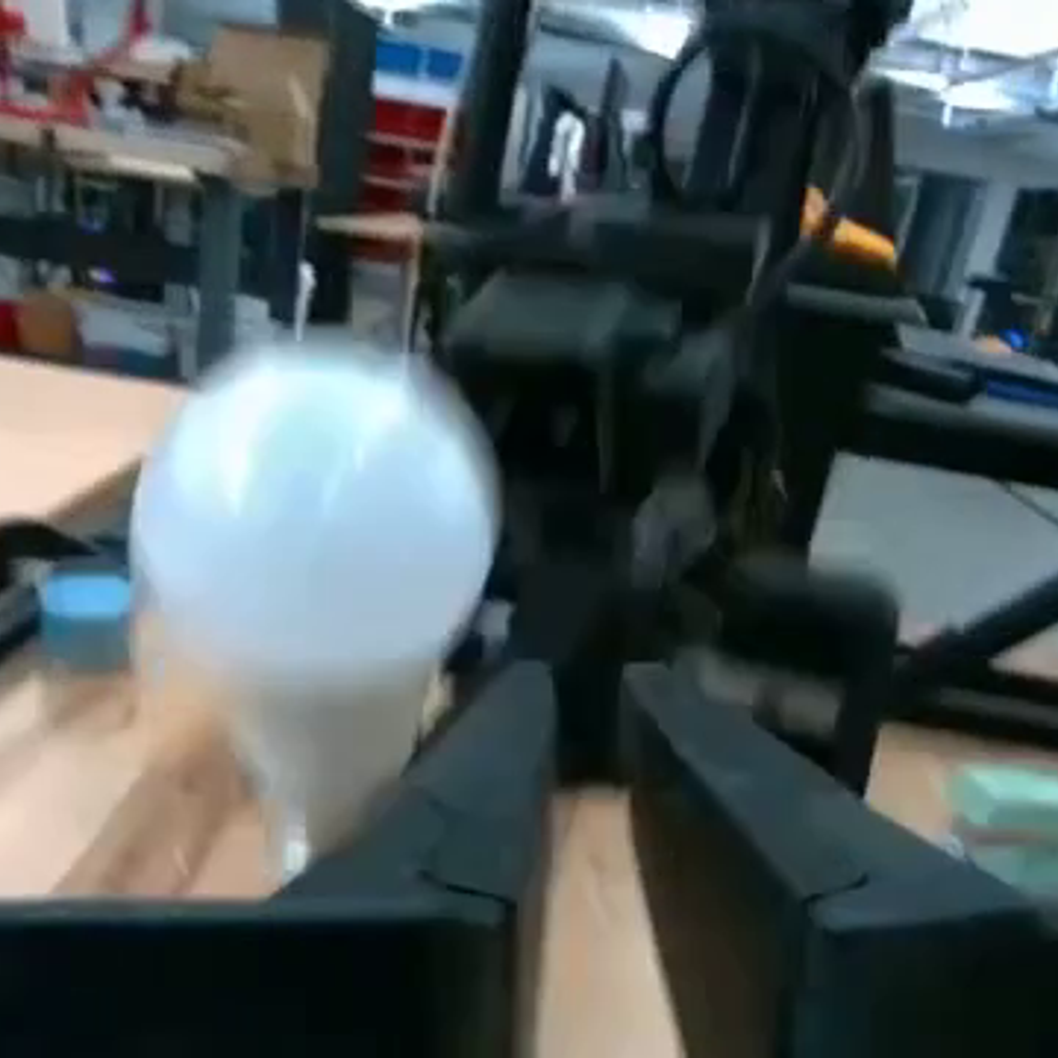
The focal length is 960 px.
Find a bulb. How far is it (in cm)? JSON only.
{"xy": [312, 530], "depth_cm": 14.4}
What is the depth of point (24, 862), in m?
0.36
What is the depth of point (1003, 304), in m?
4.94
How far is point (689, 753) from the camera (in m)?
0.08
